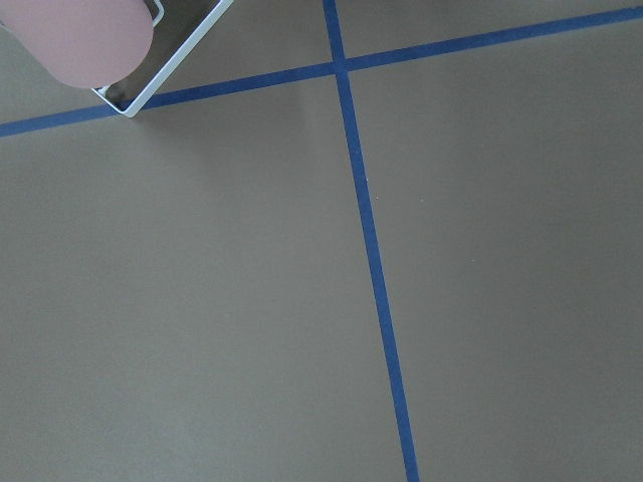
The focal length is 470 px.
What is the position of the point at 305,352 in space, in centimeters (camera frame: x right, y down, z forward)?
(-1.3, 8.8, 37.5)

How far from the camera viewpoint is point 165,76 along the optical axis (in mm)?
362

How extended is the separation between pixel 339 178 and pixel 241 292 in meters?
0.120

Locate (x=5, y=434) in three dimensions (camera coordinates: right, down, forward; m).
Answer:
(-0.259, 0.156, 0.379)

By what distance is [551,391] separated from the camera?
375 millimetres

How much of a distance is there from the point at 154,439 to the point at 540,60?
43.0 cm

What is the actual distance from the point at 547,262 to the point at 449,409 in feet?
0.462

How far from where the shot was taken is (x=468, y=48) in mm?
364

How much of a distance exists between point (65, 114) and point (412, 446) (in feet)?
1.253

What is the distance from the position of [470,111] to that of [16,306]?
1.291 ft

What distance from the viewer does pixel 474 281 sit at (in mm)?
372

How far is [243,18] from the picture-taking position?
14.31 inches

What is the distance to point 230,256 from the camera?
0.372 meters

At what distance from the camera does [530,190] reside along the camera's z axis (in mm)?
368

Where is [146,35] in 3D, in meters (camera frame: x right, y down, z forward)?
(-0.114, -0.135, 0.302)

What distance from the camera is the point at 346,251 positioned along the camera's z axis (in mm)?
371

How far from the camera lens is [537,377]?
1.230 ft

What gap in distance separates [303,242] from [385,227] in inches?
2.58
